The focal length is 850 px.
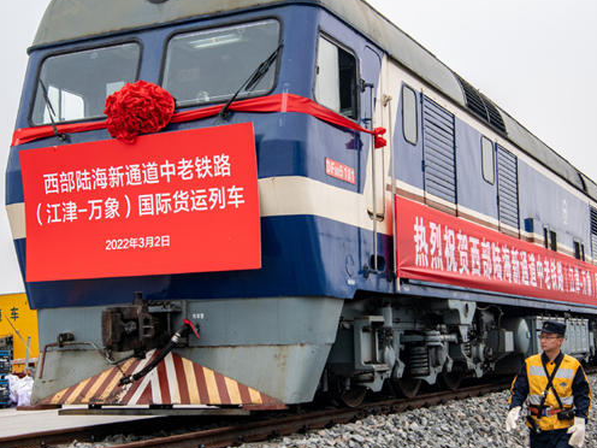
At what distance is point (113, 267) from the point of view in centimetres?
710

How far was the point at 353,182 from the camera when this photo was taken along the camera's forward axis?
23.8 feet

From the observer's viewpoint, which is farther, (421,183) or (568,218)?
(568,218)

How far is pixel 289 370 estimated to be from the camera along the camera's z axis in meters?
6.58

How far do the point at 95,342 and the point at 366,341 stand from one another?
91.6 inches

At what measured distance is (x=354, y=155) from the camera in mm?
7302

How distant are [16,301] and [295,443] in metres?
21.2

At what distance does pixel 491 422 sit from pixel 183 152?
424cm

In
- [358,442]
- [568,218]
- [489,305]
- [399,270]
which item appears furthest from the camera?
[568,218]

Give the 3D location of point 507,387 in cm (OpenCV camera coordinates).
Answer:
(282, 221, 1135)

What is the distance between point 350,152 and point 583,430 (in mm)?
2949

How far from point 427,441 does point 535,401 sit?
1387 mm

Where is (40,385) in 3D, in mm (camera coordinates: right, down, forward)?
(-2216, 1393, 7422)

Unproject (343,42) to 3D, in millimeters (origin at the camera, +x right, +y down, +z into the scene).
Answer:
(389, -1554, 7343)

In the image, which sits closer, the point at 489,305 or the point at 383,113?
the point at 383,113

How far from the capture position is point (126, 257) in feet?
23.1

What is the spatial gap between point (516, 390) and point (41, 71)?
5.04 metres

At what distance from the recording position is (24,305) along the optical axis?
2516cm

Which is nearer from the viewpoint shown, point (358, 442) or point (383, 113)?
point (358, 442)

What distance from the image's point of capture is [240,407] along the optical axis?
6.97 meters

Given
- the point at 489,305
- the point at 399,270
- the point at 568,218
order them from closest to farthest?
the point at 399,270, the point at 489,305, the point at 568,218

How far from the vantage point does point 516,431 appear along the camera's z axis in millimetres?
8669

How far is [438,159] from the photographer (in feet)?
30.1
